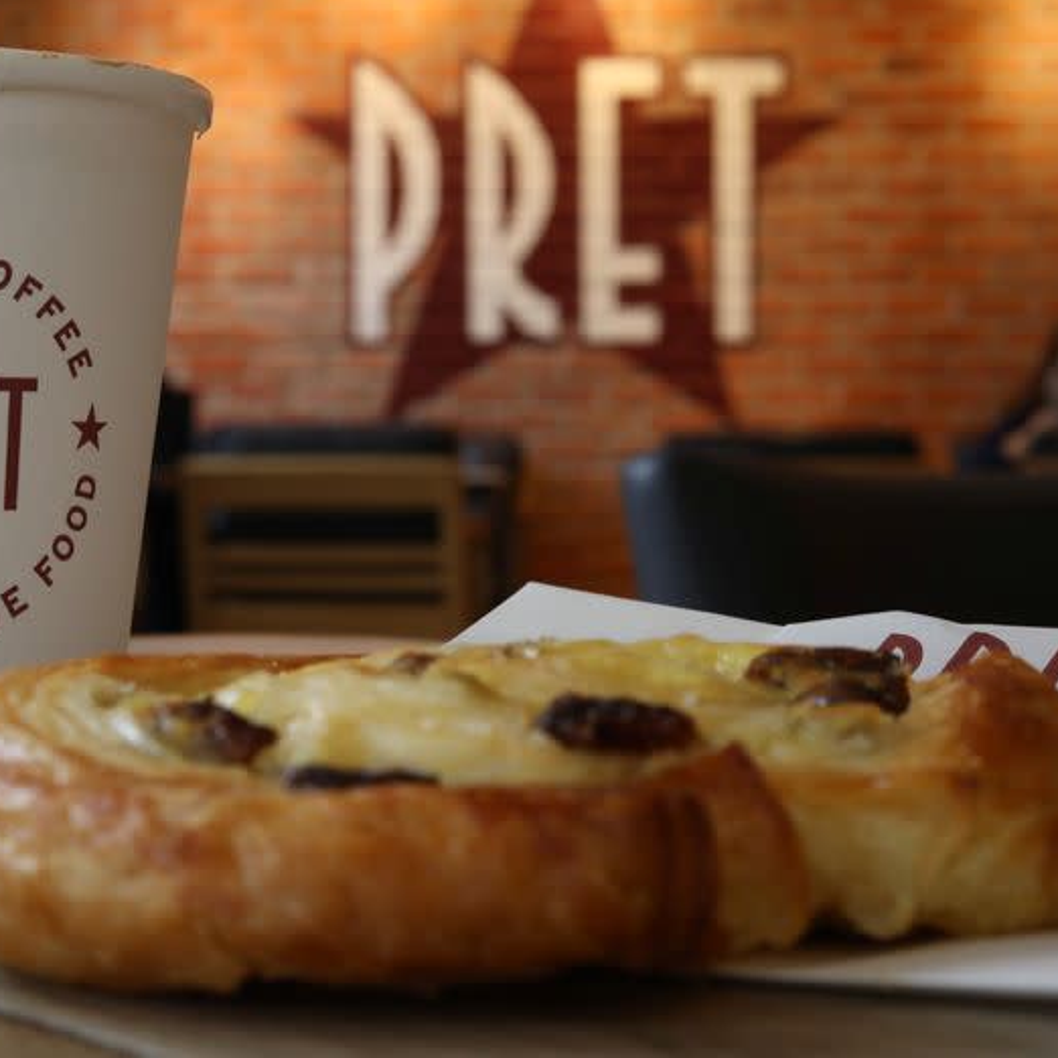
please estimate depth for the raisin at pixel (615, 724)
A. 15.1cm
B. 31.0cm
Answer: B
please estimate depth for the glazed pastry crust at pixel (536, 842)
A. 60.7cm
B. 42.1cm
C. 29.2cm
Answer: C
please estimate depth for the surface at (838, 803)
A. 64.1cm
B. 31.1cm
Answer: B
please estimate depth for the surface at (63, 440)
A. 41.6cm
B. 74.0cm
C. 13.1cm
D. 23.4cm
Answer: A
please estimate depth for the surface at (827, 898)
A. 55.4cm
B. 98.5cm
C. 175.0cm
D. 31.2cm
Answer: D
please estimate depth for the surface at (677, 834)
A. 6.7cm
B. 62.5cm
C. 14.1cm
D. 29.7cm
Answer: D
